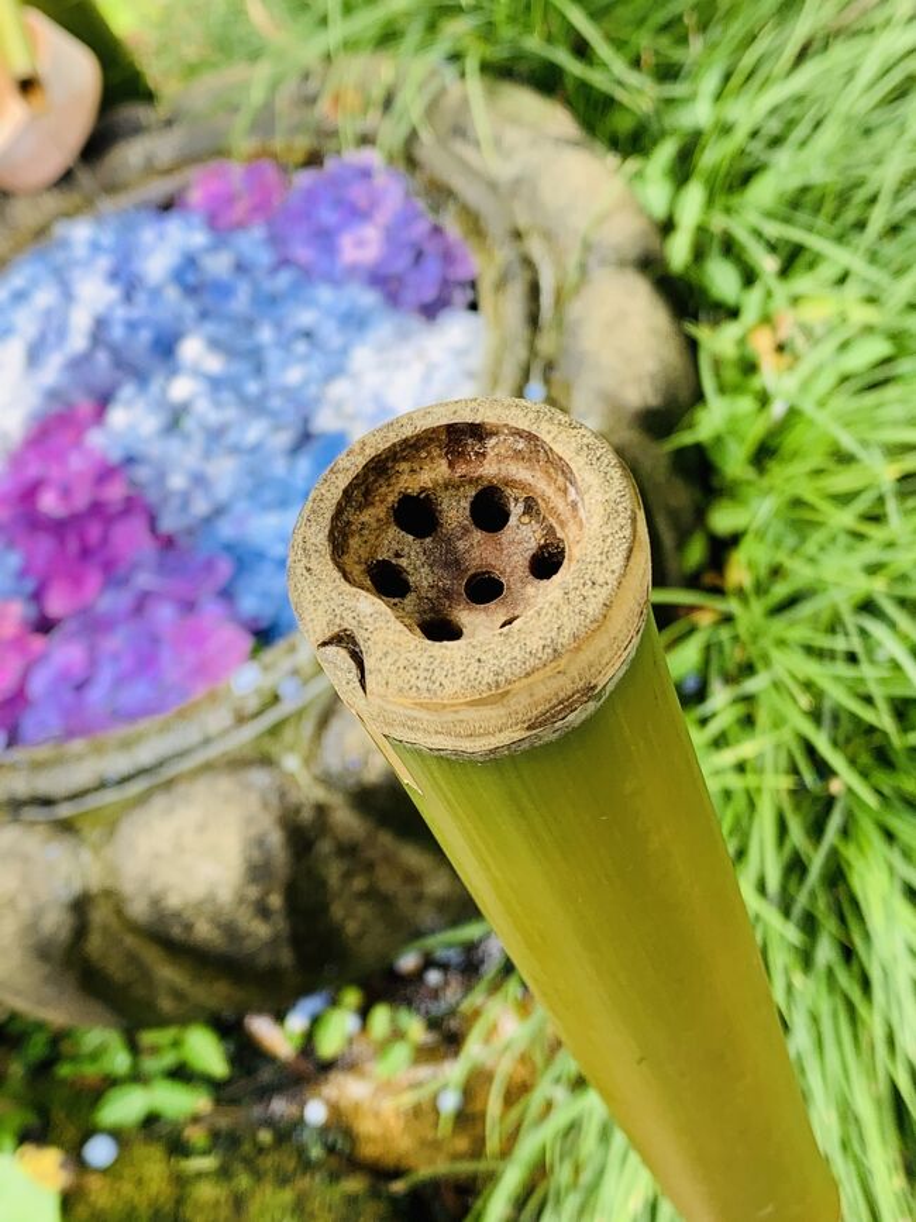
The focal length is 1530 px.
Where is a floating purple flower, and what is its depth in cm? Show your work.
Position in the image: (135, 649)
Edge pixels: (17, 727), (231, 570)
Size in pixels = √((231 − 17)² + (727 − 570)²) = 265 px
Real size ≈ 14.8 cm
Distance from the camera = focal length × real size / size in pixels = 1530 × 14.8 / 265 = 85.4 cm
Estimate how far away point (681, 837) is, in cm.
43.6
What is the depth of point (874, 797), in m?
0.705
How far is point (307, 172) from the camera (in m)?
1.020
